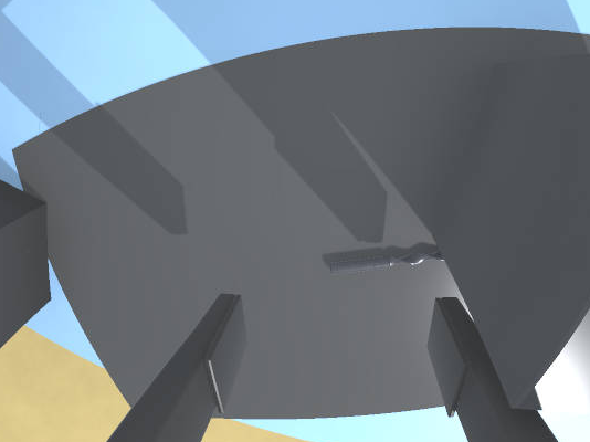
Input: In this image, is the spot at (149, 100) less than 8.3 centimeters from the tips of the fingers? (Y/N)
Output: N
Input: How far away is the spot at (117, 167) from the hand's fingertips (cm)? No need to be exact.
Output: 12 centimeters
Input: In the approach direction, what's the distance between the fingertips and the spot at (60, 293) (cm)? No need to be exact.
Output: 4 centimeters
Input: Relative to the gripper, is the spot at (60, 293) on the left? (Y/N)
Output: Y
